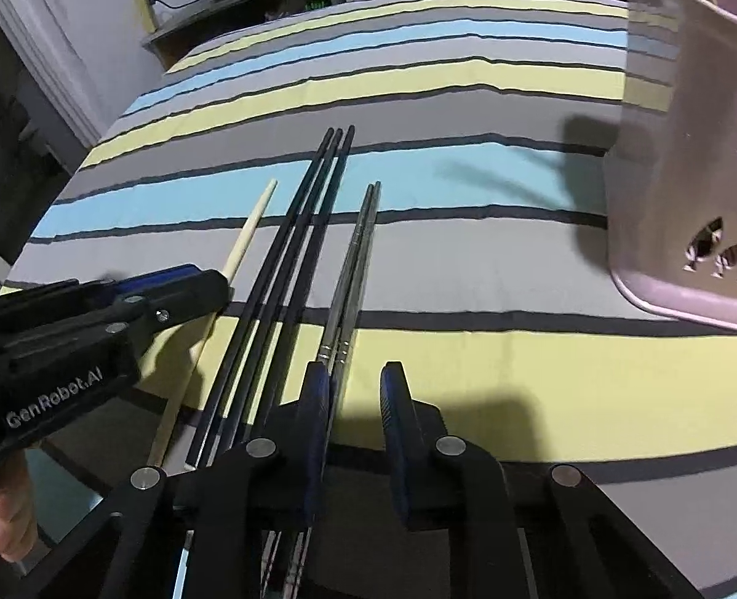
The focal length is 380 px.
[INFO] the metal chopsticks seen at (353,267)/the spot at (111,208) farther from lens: spot at (111,208)
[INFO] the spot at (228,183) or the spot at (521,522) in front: spot at (521,522)
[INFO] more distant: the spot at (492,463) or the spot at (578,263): spot at (578,263)
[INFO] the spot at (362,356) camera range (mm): 137
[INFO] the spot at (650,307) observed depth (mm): 115
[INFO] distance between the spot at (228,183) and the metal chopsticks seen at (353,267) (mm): 115
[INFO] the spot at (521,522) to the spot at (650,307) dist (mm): 99
